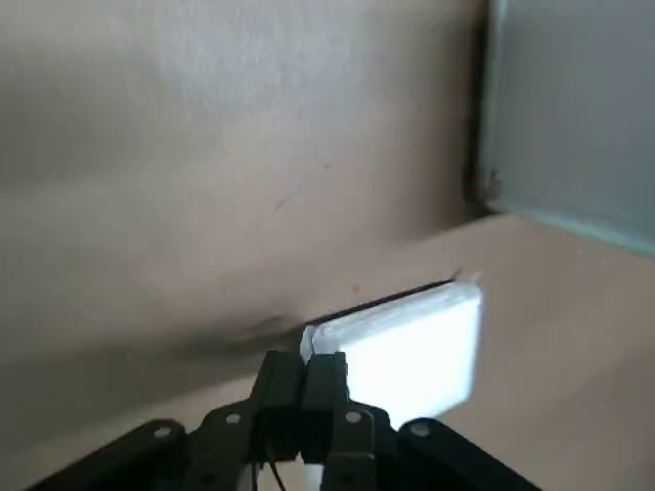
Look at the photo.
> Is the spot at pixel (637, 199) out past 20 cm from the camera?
nope
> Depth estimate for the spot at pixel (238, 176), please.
15.0 cm
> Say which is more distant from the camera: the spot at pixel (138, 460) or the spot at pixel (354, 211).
the spot at pixel (354, 211)
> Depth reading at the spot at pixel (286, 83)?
14.6 cm
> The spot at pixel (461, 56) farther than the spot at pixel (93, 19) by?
6.4 cm
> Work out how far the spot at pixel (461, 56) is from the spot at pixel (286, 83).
8.6 cm
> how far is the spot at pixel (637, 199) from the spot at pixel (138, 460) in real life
16.9 cm
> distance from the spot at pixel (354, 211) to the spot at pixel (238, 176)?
5.6 cm
